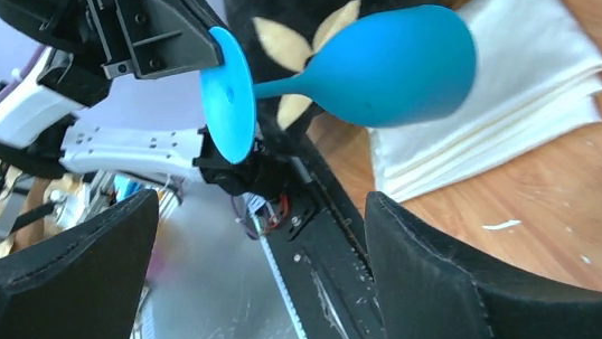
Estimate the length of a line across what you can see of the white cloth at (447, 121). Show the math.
Physical size ≈ 24.3 cm
Edges: (374, 172), (581, 29)
Size in pixels = √((581 - 374)² + (172 - 29)²) = 252 px
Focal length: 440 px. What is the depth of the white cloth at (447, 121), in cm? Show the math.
Distance from the camera = focal length · physical size / size in pixels = 440 · 24.3 / 252 = 42.4 cm
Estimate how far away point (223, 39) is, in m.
0.23
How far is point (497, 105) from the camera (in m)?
0.41
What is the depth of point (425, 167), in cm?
45.8
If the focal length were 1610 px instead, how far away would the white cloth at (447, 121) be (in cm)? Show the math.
Distance from the camera = focal length · physical size / size in pixels = 1610 · 24.3 / 252 = 155.2 cm
